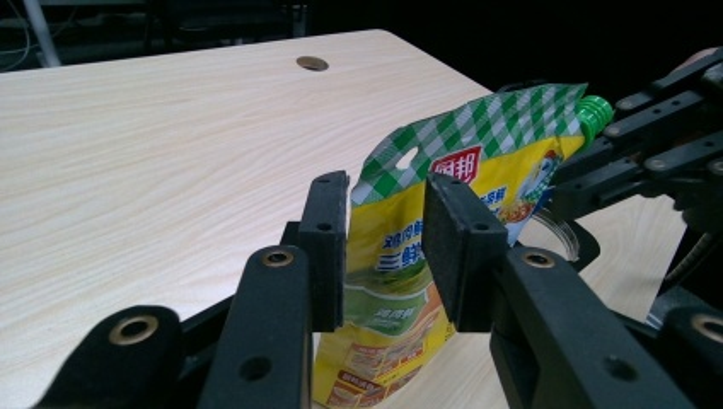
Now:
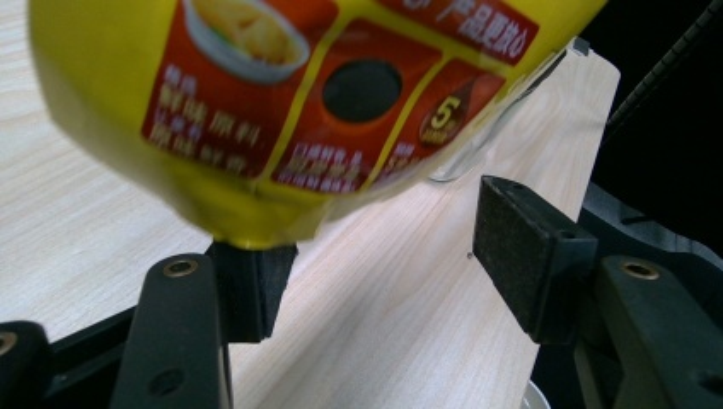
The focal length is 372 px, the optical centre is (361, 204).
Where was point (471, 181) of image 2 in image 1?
hidden
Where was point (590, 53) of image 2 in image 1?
[661, 196]
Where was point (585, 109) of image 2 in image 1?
[642, 264]
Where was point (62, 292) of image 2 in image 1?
hidden
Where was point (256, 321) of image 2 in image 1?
on the gripper
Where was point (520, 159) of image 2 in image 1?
hidden
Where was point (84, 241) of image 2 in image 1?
hidden
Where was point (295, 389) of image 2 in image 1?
out of view
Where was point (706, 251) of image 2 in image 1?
out of view
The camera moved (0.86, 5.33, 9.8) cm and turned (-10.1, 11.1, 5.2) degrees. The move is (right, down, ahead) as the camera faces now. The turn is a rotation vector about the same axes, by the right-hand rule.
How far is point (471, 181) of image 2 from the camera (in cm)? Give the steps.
Match in image 1: hidden, so can't triangulate
Estimated depth ~ 23.8 cm
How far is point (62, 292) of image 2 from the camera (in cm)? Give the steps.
Match in image 1: hidden, so can't triangulate
Estimated depth ~ 13.0 cm
